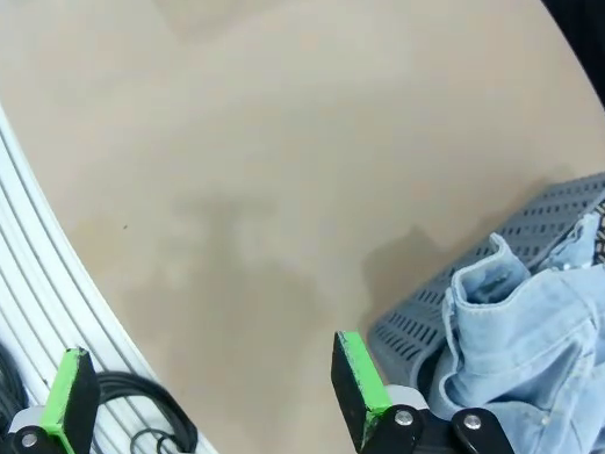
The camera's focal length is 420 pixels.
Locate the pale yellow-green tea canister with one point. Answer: No pale yellow-green tea canister in view, so I can't say.
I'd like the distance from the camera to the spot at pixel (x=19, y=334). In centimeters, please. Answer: about 44.8 centimeters
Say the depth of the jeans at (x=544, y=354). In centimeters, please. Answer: about 20.0 centimeters
